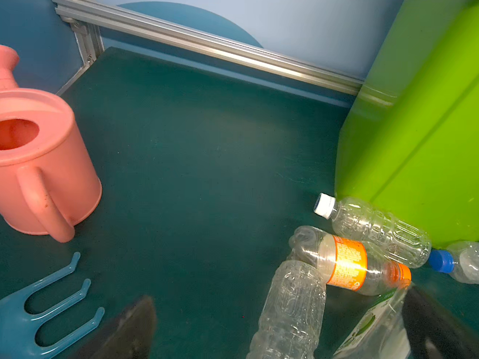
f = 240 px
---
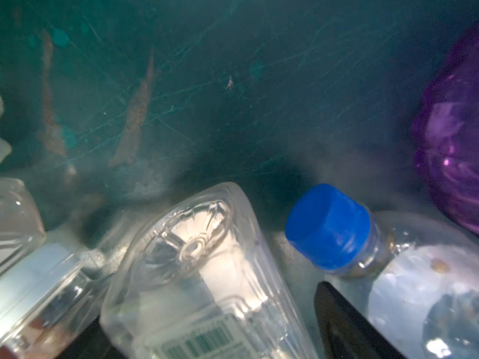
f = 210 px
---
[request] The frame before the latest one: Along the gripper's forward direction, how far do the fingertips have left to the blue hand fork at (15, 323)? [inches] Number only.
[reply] 3.1
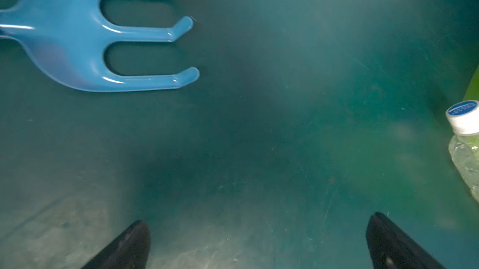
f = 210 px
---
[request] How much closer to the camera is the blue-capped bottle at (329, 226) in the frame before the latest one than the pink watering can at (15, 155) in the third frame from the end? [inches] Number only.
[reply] 4.8
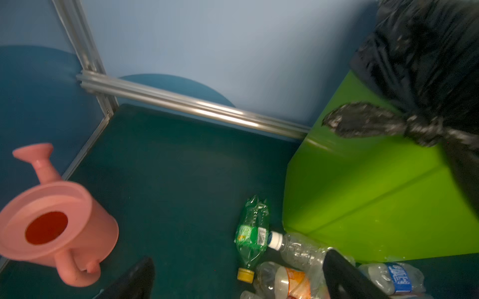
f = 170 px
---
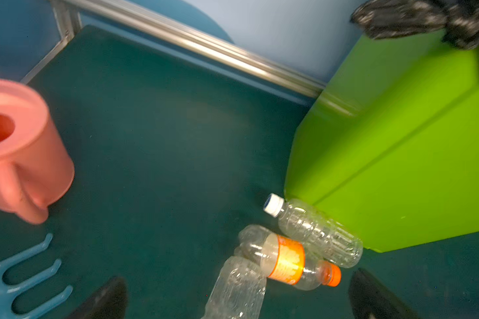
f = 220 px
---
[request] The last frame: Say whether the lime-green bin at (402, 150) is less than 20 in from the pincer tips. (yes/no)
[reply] Yes.
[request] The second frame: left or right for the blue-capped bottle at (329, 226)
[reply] right
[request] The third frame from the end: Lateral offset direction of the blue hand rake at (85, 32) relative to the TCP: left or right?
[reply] left
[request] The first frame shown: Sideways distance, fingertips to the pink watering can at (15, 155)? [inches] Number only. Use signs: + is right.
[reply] -8.3
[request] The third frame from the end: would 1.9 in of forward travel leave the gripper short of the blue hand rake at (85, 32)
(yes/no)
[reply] Yes.
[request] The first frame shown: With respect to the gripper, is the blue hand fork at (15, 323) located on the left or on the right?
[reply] left
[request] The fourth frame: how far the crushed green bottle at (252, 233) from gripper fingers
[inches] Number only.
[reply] 10.4
